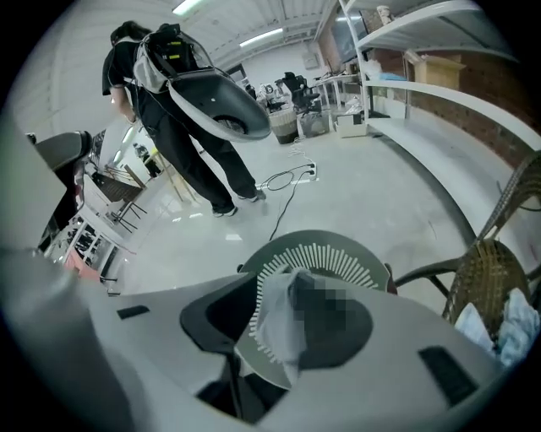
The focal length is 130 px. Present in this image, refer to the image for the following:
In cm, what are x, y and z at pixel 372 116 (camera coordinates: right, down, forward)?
(154.0, -151.7, 142.8)

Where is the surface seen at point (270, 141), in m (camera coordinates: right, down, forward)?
(-0.080, -1.200, 1.980)

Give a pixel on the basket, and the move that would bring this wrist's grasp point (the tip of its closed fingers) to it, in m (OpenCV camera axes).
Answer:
[339, 253], offset (0.182, 0.058, 0.209)

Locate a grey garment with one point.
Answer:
(277, 330)

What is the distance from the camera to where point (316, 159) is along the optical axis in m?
1.123

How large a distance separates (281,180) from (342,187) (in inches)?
19.61

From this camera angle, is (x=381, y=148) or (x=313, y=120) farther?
(x=313, y=120)

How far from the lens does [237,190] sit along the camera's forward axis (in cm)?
94.4

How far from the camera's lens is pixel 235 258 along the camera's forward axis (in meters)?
0.696

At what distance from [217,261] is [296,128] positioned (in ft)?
5.868

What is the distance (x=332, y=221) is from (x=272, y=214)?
0.375 metres

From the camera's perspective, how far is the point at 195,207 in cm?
129.0

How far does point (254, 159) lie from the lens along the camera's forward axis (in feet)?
5.280

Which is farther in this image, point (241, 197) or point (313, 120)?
point (313, 120)

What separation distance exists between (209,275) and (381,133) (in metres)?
2.203

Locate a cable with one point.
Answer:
[282, 181]

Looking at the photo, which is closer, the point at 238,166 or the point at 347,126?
the point at 238,166

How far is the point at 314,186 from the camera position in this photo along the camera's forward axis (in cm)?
88.6

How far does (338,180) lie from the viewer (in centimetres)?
85.0

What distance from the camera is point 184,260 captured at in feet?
2.673
